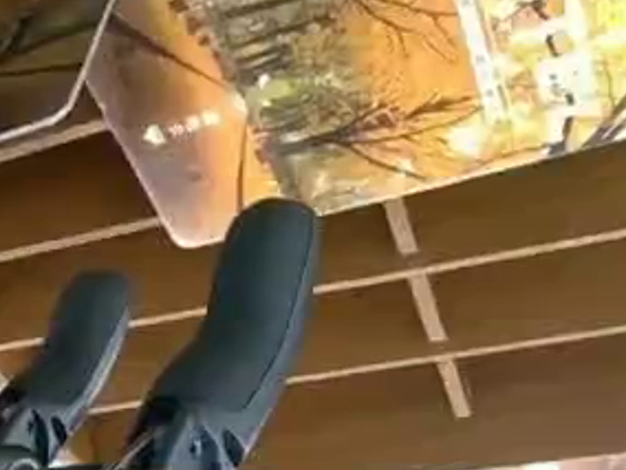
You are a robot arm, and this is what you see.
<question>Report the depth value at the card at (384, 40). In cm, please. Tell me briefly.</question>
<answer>Its depth is about 16.5 cm.</answer>
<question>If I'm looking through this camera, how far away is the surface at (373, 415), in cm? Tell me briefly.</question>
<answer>Maybe 26.8 cm.</answer>
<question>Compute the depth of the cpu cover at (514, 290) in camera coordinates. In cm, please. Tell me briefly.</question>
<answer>I'd need a view that shows the cpu cover, and this one doesn't.</answer>
